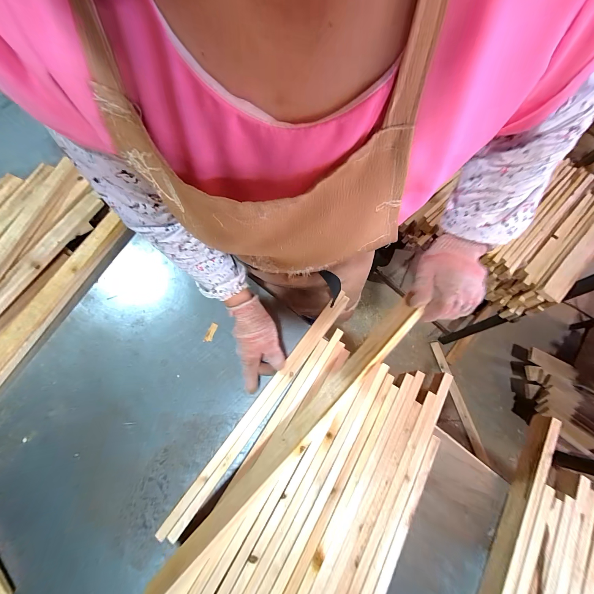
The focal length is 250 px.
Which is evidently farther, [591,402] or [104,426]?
[591,402]

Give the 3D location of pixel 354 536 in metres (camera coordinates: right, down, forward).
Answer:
(0.084, 0.353, 0.368)

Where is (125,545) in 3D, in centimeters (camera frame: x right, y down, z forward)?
(-27.2, 39.5, 39.7)

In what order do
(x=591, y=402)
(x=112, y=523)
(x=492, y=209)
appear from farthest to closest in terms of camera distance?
(x=591, y=402)
(x=112, y=523)
(x=492, y=209)

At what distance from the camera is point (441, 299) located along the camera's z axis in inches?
12.86

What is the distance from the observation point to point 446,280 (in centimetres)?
32.9

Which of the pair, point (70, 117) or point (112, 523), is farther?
point (112, 523)

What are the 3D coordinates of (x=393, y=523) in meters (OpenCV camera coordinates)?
(0.144, 0.337, 0.371)

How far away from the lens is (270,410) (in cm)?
43.8

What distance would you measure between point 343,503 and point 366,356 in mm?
240

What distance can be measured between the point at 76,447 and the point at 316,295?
54.9 cm

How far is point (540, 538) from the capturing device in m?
0.364

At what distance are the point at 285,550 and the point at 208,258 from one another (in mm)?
447

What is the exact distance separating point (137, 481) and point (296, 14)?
61.5 cm

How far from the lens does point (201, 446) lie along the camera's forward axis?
17.71 inches

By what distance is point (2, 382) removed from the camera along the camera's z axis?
48.4 centimetres

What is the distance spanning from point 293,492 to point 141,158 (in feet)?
1.554

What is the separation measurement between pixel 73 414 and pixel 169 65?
0.593m

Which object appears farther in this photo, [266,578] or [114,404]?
[114,404]

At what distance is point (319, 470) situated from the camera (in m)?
0.400

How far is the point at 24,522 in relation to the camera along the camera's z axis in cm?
40.8

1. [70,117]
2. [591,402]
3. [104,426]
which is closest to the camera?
[70,117]

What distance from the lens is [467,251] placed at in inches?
13.44
